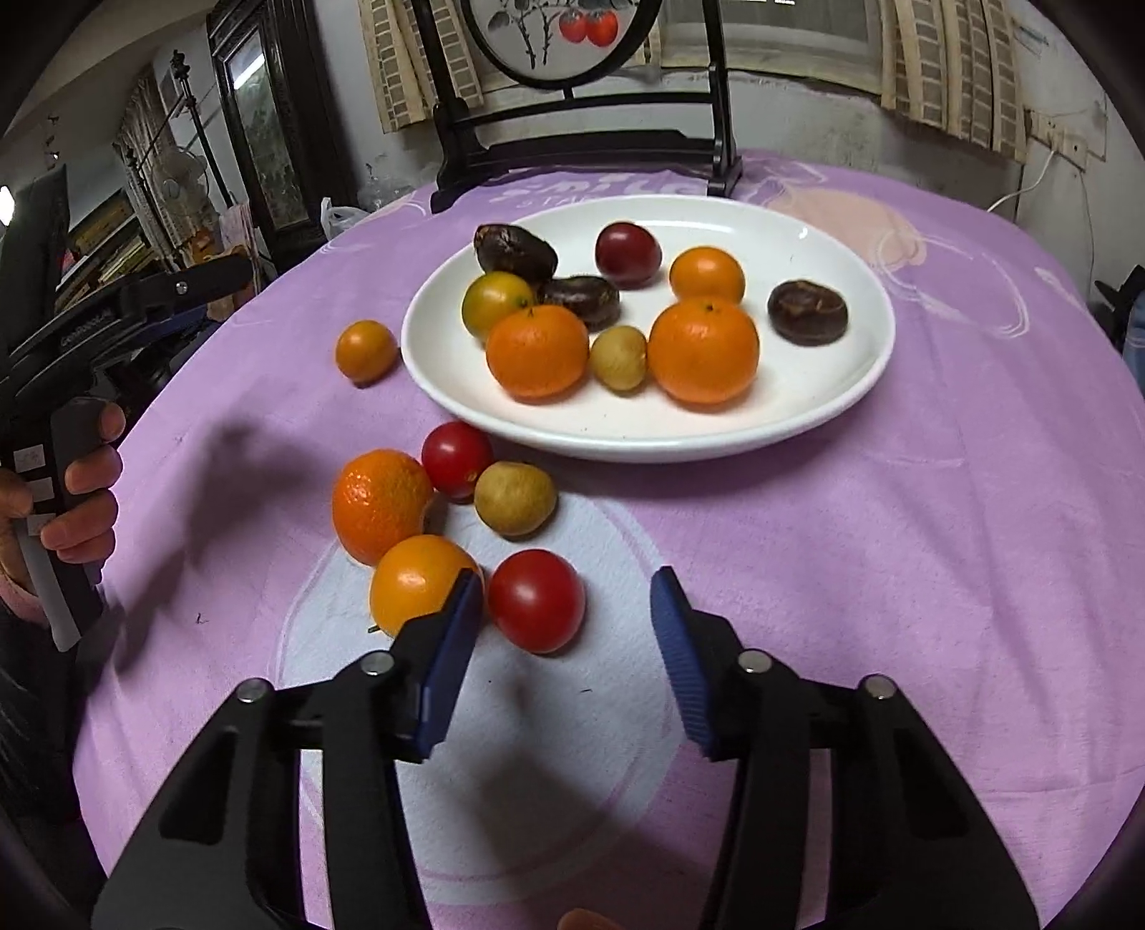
### Suppose the white plate at (801, 388) gets bumped rightward in the photo. Does that move it toward the centre?
no

### Would a gripper entering from the right border of the photo reach the purple cloth at (939, 569) sooner than one entering from the left border?
yes

### Hit the smooth orange fruit at (383, 492) sideways toward the nearest side edge of the frame. Which way is that, left or right?
left

